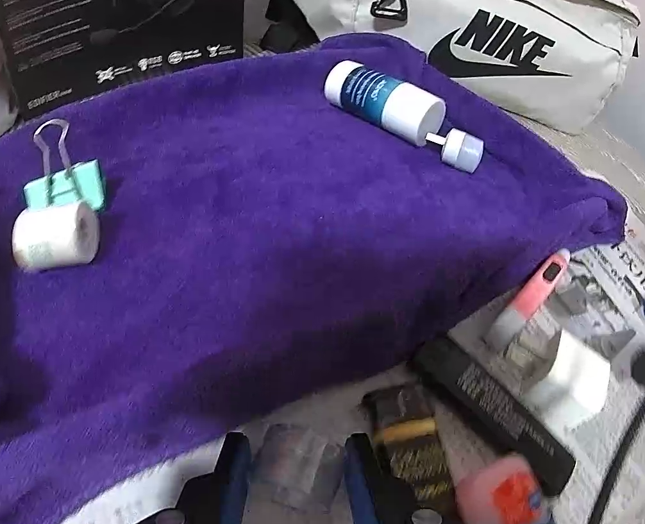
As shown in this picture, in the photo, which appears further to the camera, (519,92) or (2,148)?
(519,92)

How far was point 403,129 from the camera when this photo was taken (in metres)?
0.23

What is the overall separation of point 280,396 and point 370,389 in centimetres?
3.6

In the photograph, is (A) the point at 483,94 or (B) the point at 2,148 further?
(A) the point at 483,94

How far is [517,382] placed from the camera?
146 mm

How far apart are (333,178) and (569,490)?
0.612 feet

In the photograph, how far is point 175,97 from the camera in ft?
0.75

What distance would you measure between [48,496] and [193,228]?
127mm

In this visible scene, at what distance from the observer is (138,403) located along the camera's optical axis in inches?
3.45

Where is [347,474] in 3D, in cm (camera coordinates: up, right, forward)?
(-6.2, 0.8, 10.3)

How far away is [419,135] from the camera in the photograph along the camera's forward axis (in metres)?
0.23

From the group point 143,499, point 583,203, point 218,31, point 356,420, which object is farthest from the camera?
point 218,31

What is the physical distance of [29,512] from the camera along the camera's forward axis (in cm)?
7.5

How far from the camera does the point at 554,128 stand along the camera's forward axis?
0.35 m

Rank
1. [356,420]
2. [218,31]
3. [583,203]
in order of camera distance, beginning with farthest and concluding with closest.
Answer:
[218,31], [583,203], [356,420]

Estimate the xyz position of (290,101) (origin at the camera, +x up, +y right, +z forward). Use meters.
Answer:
(0.115, -0.020, 0.264)

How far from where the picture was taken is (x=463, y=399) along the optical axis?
127 mm

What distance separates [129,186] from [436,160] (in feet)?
0.60

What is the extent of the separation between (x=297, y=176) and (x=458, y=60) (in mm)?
214

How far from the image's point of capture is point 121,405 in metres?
0.09

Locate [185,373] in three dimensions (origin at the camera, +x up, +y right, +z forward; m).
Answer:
(-0.028, -0.036, 0.095)

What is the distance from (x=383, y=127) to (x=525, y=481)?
218 mm
